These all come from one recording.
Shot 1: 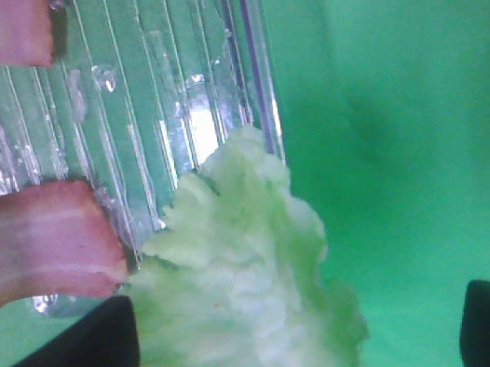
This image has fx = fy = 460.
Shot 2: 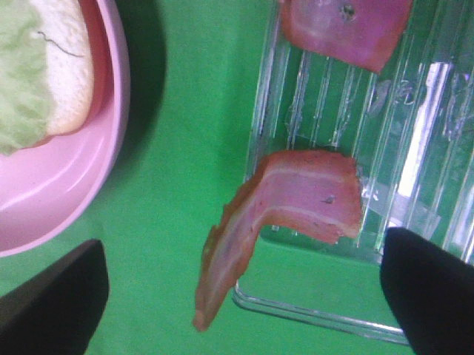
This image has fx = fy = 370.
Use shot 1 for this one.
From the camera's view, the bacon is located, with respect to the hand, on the left.
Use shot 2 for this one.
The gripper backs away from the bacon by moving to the left.
